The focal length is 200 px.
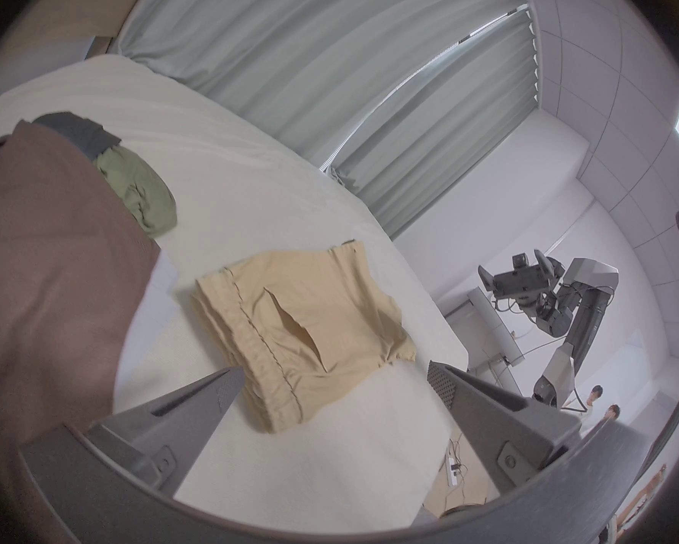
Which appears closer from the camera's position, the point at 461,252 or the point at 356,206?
the point at 356,206

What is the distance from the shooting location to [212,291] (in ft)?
0.48

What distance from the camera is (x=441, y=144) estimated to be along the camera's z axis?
4.863 feet

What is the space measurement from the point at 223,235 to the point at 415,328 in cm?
57.1

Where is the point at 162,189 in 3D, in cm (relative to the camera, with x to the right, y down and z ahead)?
(-21.3, -9.9, 17.4)

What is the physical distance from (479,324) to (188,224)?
2823 mm

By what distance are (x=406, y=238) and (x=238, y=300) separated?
2322 mm

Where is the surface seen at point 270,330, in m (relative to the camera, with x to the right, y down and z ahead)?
(-0.071, 0.060, 0.193)

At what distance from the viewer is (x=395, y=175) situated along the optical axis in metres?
1.61

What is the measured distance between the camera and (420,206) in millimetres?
2027

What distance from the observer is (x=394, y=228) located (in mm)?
2175

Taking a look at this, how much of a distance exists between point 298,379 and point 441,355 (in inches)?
24.95

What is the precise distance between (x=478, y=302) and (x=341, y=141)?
2.17 m

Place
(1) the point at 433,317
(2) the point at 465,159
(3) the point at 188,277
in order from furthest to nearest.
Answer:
(2) the point at 465,159 → (1) the point at 433,317 → (3) the point at 188,277

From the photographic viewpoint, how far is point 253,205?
1.183ft

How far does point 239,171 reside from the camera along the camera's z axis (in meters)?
0.40

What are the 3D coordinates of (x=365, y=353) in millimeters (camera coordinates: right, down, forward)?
(41, 125, 291)

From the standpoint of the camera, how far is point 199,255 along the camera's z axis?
20.6cm

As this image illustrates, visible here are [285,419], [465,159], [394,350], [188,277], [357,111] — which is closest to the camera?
[285,419]

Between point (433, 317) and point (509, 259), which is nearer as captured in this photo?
point (433, 317)

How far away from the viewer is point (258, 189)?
415mm

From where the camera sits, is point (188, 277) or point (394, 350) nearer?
point (188, 277)

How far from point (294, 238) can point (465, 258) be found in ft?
7.17
